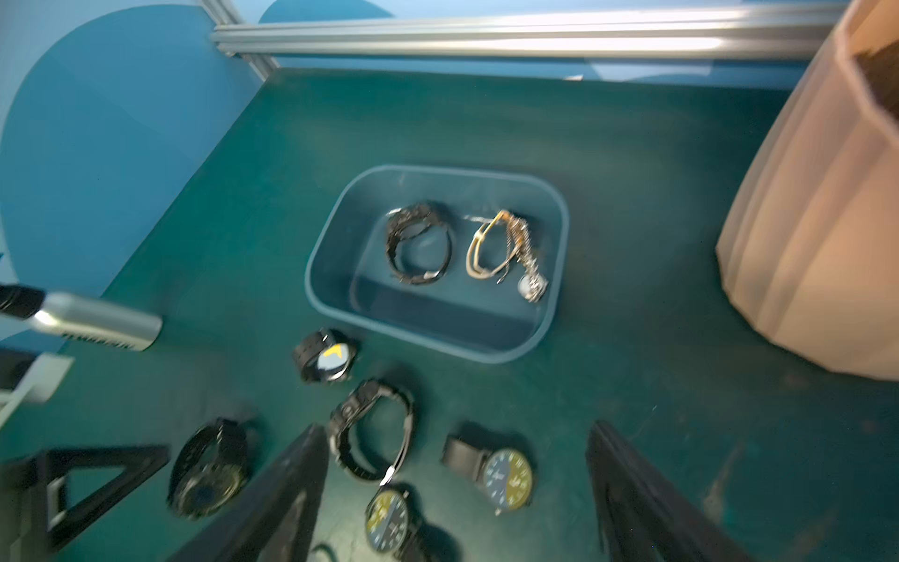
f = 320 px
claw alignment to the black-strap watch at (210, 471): left: 21.5 centimeters, down: 19.0 centimeters
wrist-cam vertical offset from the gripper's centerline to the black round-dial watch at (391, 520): down: 20.0 centimeters
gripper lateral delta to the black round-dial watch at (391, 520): left: 4.8 centimeters
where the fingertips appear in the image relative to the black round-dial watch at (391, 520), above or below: above
